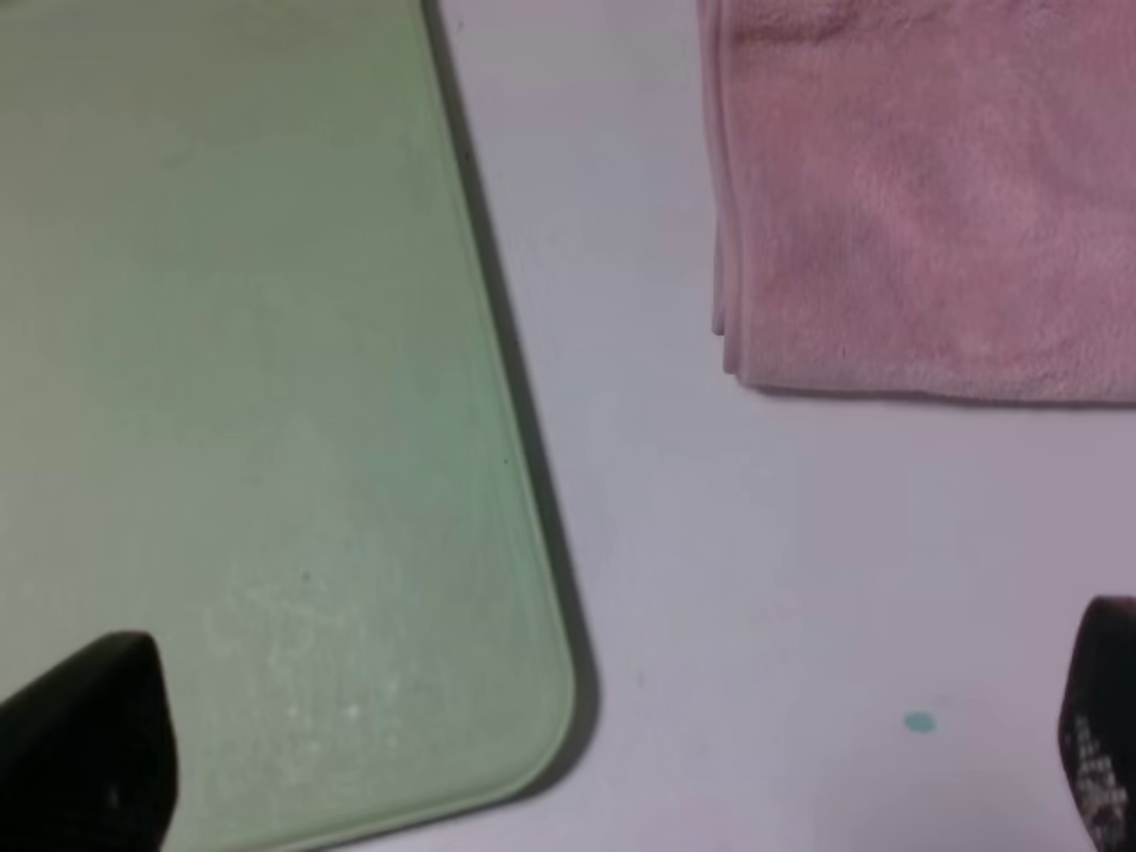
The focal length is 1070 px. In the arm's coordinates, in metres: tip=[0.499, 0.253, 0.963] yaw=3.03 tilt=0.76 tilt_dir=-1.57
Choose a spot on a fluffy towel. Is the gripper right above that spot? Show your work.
Fluffy towel: pixel (925, 158)
Going straight down, the gripper lands at: (670, 776)
Offset right in the picture: about 0.092 m
Offset up in the picture: about 0.191 m
Picture right, in the arm's axes = (cos(yaw), sin(yaw)) = (cos(3.03), sin(3.03)) = (-0.994, 0.111)
Picture up, in the arm's axes = (-sin(yaw), cos(yaw)) = (-0.111, -0.994)
Move = offset right * picture right + offset up * picture up = 0.092 * (-0.994, 0.111) + 0.191 * (-0.111, -0.994) = (-0.113, -0.180) m
Target = tip + move = (0.499, 0.253) + (-0.113, -0.180) = (0.386, 0.073) m
Distance to move = sqrt((-0.113)^2 + (-0.180)^2) = 0.213 m
Lined up (within 0.02 m)? 0.213 >= 0.02, so no
